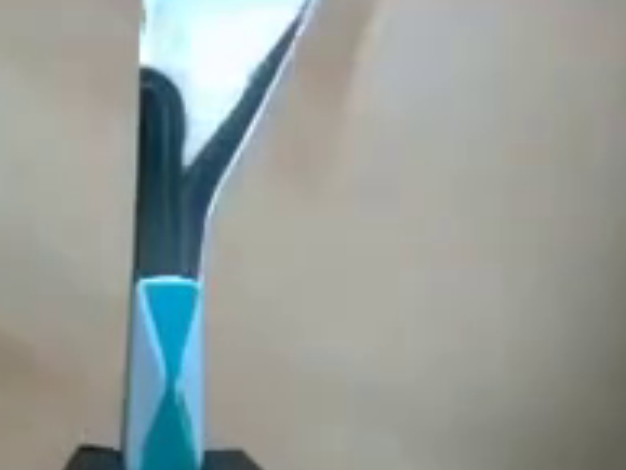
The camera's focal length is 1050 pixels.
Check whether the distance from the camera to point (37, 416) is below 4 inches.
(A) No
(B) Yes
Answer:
(A) No
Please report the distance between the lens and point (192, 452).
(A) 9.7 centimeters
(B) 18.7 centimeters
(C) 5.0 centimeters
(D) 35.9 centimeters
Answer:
(A) 9.7 centimeters
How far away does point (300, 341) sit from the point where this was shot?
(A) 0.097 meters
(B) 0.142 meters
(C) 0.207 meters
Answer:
(C) 0.207 meters
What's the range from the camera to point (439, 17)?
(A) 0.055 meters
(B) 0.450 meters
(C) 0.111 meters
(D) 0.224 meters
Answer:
(D) 0.224 meters
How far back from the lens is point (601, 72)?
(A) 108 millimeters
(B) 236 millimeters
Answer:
(B) 236 millimeters
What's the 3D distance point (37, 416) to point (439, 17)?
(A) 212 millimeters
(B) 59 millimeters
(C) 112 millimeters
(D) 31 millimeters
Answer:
(C) 112 millimeters
